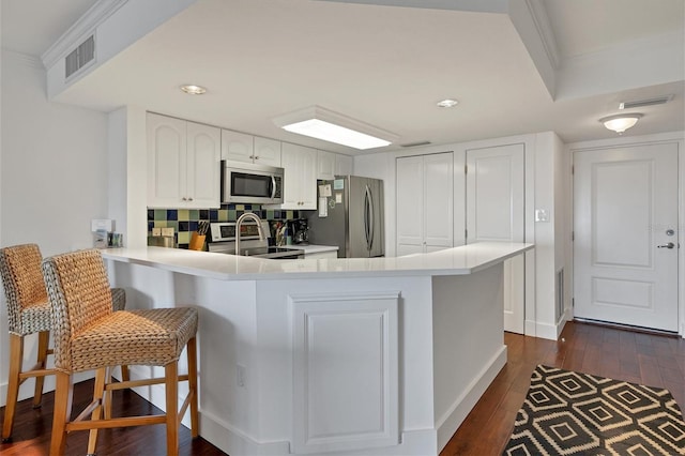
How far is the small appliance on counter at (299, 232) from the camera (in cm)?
448.0
